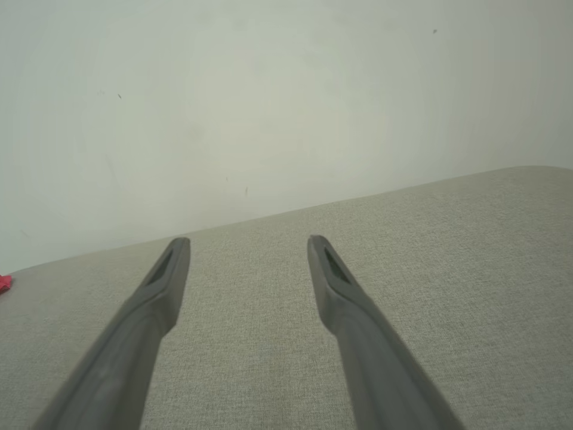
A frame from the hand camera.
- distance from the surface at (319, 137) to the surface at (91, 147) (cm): 48.2
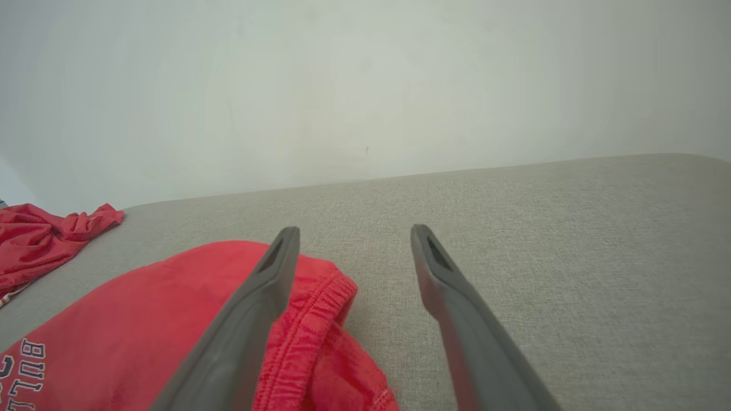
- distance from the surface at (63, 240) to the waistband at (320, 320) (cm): 50.9
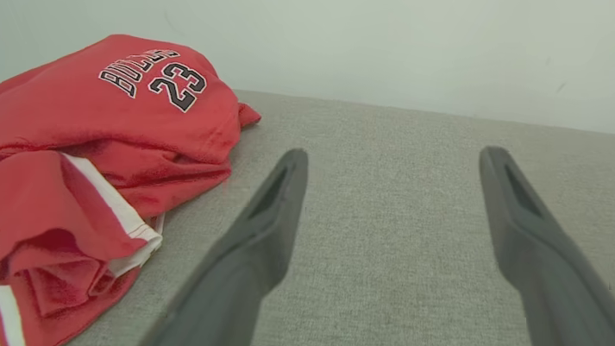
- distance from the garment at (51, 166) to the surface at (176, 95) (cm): 11.5
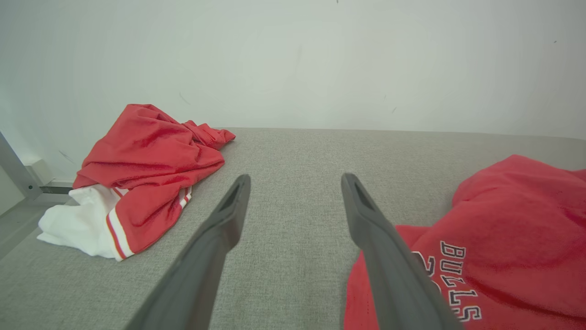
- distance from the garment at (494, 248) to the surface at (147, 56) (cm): 76.5
